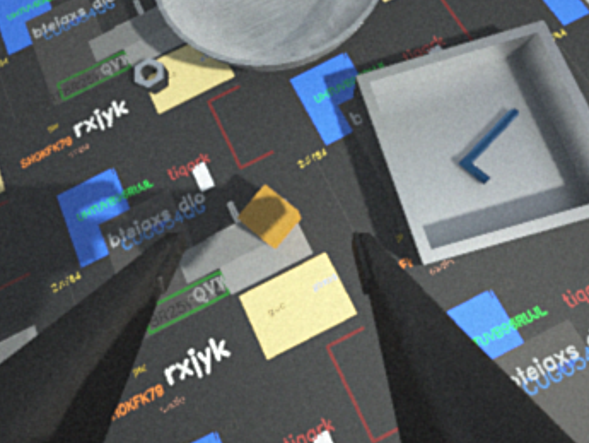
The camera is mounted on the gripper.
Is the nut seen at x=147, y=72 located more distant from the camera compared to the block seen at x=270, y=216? Yes.
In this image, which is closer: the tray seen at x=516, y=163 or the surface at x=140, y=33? The tray seen at x=516, y=163.
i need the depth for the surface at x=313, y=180 21.7 centimetres.
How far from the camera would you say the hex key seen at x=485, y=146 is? 20.4 centimetres.
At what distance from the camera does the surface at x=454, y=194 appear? 20.6 centimetres.
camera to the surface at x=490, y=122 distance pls 21.1 centimetres.
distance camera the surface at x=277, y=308 20.6 centimetres.
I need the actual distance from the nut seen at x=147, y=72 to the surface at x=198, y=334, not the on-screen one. 17.6 centimetres.
